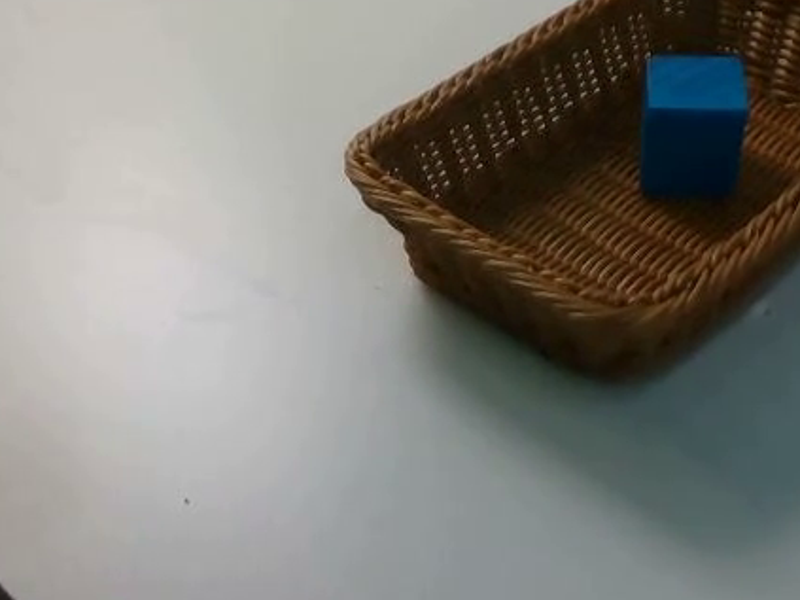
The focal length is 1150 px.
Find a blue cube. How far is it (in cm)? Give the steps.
Pixel: (693, 125)
Endpoints: (691, 195), (699, 55)
Size in pixels = √((699 - 691)² + (195 - 55)²) = 140 px
True size ≈ 7.3 cm
Distance from the camera = focal length · true size / size in pixels = 1150 · 7.3 / 140 = 60.0 cm
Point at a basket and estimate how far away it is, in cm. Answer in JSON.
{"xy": [504, 173], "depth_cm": 63.7}
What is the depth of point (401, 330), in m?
0.573
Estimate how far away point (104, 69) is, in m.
0.737
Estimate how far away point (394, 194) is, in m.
0.545
